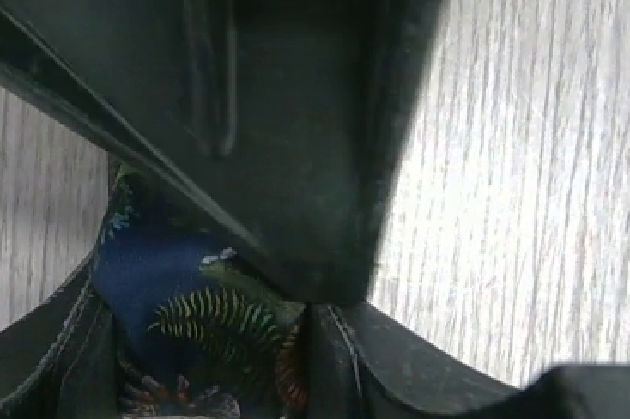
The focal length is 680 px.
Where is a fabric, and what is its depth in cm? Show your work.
Position in the image: (212, 346)
Edge pixels: (97, 290), (289, 300)
Apparent size = √((289 − 97)² + (300 − 290)²) = 192 px
True size ≈ 3.2 cm
Distance = focal length × true size ÷ apparent size = 680 × 3.2 ÷ 192 = 11.3 cm
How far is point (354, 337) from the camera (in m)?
0.093
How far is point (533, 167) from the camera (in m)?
0.153
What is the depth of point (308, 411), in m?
0.112
